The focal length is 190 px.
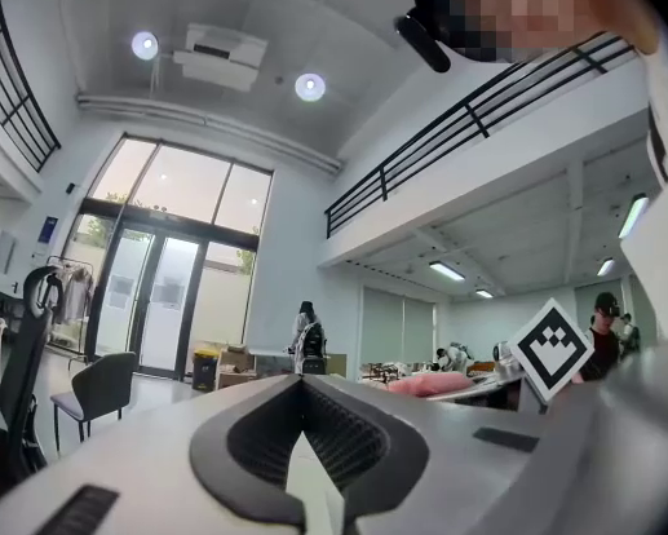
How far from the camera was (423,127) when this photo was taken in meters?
2.667

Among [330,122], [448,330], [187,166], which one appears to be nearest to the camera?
[187,166]

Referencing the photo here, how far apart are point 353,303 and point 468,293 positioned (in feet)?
14.435

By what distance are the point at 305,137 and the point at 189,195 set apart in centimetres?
308.2

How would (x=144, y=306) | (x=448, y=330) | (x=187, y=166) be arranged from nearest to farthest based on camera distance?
(x=144, y=306), (x=187, y=166), (x=448, y=330)

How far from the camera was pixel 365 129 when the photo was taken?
3737 millimetres

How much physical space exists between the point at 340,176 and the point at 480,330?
19.853 feet

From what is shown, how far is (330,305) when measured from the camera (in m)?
3.943

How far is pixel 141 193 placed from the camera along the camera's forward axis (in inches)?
98.75

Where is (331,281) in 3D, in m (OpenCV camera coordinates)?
(-0.050, 0.282, 4.096)

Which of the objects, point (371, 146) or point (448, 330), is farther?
point (448, 330)

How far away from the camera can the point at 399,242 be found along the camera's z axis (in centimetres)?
333.9

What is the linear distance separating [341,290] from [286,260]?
4.451 feet

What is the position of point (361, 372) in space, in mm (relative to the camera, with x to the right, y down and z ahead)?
(664, 2338, 4078)

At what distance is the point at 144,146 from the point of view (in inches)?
104.14

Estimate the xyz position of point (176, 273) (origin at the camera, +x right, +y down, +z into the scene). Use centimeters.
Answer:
(-263.2, 6.2, 266.2)

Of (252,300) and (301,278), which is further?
(301,278)

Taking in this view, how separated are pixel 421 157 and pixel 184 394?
184.78 inches

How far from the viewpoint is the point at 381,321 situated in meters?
4.872

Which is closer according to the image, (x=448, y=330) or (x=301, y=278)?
(x=301, y=278)

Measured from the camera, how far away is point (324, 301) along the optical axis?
12.772 ft

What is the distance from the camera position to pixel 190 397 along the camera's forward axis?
187.3 centimetres

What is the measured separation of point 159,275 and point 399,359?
586.5 centimetres
